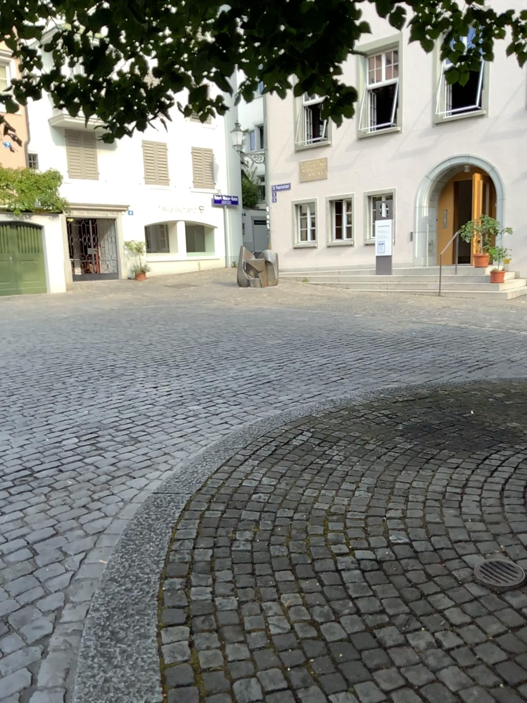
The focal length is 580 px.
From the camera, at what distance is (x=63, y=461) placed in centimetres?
411

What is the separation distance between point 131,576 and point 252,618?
0.57 metres

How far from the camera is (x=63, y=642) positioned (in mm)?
2201

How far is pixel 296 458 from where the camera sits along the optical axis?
12.5ft

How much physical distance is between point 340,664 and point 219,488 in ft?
4.95

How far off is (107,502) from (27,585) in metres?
0.82

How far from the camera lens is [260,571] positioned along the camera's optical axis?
2.52 metres

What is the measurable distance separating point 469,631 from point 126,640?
1236 mm

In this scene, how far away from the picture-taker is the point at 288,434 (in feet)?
14.2

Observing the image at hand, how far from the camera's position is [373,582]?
2.43 meters

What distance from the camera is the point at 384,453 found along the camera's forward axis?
389 cm

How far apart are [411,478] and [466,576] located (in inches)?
40.9

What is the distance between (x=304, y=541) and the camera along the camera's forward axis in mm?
2766

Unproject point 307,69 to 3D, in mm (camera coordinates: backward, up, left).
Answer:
(-3729, 1801, -275)

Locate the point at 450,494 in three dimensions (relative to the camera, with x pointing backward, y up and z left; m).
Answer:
(-3.21, -0.80, -1.02)

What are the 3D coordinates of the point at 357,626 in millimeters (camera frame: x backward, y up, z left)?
(-2152, -1024, -342)

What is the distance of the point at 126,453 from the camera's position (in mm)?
4219
